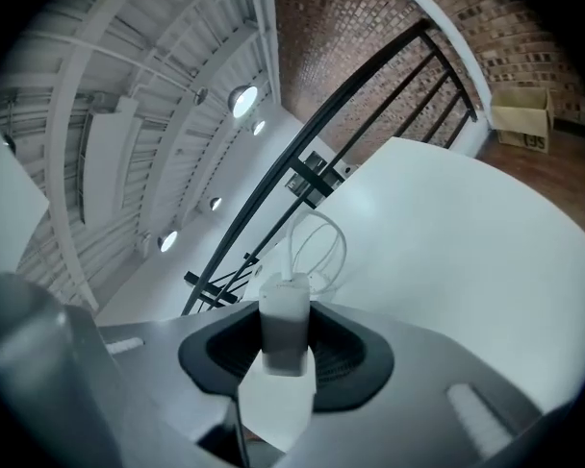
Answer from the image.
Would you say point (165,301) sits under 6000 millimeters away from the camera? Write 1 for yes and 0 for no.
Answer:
1
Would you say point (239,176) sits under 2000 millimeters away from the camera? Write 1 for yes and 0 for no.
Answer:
0
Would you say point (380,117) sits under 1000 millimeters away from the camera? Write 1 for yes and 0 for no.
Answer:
0
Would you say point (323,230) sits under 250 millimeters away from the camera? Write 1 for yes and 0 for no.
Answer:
0
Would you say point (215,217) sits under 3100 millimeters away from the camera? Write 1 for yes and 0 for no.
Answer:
0
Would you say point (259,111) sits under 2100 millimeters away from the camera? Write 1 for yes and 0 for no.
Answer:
0
